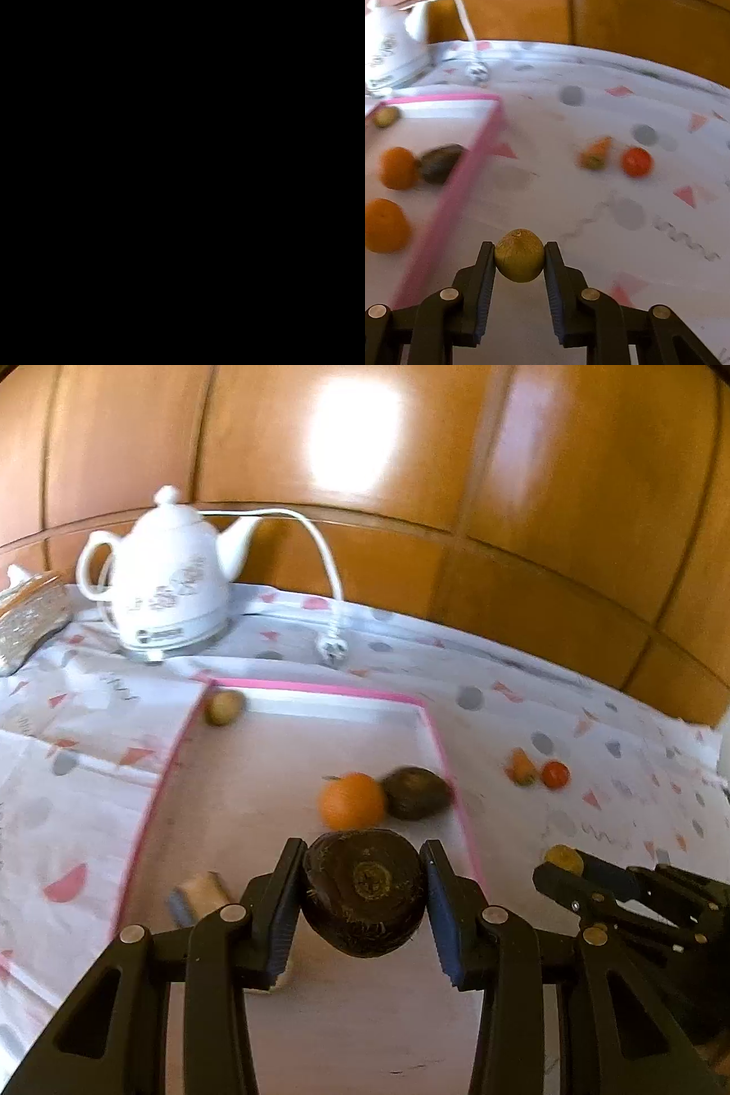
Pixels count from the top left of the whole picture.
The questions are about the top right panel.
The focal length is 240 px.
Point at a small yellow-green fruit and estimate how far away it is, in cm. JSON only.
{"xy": [519, 255], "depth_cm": 10.8}
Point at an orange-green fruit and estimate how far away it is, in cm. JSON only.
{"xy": [596, 152], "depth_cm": 20.5}
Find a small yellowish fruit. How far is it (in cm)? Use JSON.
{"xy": [386, 116], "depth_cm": 27.9}
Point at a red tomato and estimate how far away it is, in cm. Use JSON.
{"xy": [636, 161], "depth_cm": 19.4}
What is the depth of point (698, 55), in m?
0.274
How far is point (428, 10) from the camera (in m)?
0.402
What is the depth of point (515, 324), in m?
0.129
